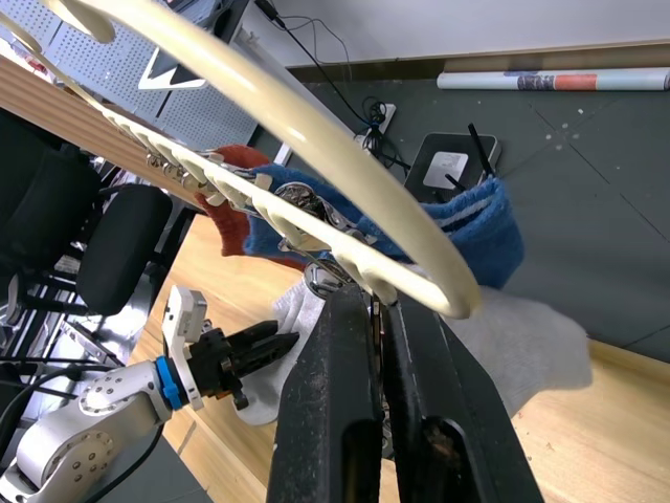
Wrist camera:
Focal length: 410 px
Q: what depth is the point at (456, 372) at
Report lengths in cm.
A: Approximately 6.6 cm
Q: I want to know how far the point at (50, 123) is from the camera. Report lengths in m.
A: Approximately 0.388 m
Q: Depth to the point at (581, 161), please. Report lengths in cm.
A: Approximately 98.3 cm
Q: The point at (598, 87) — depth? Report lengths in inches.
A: Approximately 39.9 in
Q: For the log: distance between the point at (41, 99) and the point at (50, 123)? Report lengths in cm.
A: Approximately 2.2 cm
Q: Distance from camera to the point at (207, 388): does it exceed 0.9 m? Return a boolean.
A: False
